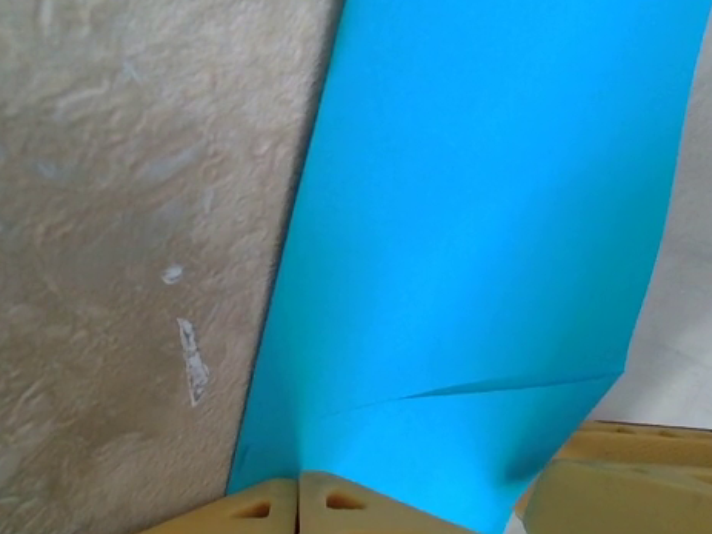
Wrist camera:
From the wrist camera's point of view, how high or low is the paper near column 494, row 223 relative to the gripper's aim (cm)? 3.6 up
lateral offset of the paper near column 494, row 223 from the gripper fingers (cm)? 3.4 right
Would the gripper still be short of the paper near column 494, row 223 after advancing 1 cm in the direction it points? yes
